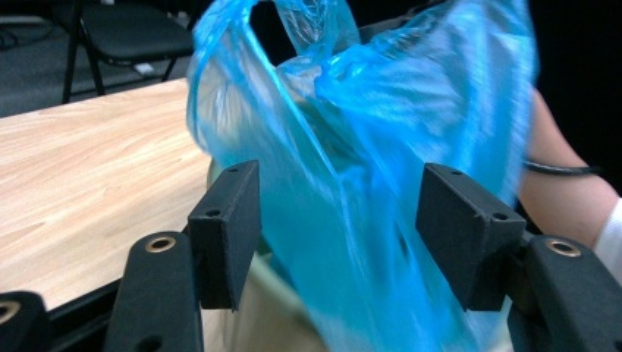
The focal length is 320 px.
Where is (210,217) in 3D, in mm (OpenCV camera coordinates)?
(-23, 9, 71)

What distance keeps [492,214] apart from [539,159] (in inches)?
13.48

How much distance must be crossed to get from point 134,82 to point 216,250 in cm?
170.2

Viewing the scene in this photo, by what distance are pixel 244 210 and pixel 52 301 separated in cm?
31.1

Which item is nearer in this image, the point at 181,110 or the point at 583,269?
the point at 583,269

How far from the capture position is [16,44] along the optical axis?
1.57 m

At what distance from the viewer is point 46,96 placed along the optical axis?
4.477 feet

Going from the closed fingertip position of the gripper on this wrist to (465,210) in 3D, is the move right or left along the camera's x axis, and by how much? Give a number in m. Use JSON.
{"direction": "right", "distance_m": 0.029}

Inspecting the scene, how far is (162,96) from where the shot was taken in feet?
1.85

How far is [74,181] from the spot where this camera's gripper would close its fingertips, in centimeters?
40.4

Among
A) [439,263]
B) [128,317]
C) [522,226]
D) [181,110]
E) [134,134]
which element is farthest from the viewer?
[181,110]

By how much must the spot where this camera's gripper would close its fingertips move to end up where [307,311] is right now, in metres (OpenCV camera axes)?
(-0.011, 0.055, 0.034)

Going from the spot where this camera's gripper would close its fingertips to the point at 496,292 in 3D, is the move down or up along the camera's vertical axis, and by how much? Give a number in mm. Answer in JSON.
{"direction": "down", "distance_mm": 21}

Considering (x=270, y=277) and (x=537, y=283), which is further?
(x=270, y=277)

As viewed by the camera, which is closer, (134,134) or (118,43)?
(134,134)

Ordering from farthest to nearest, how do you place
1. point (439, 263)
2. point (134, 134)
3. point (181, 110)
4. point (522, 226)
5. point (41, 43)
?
point (41, 43), point (181, 110), point (134, 134), point (439, 263), point (522, 226)

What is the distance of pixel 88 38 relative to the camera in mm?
956

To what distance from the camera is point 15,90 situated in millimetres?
1338

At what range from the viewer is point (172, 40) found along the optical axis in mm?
1104

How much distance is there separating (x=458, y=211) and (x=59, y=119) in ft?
1.81

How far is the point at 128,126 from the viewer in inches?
19.02

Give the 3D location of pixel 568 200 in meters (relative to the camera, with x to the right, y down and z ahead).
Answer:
(0.274, 0.025, 0.336)

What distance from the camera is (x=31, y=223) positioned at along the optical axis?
333 millimetres

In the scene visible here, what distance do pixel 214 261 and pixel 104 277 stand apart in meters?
0.31

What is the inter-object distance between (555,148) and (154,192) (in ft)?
1.54

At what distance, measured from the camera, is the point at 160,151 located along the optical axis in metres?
0.47

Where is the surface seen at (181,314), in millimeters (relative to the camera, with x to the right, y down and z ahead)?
(-21, 22, 51)
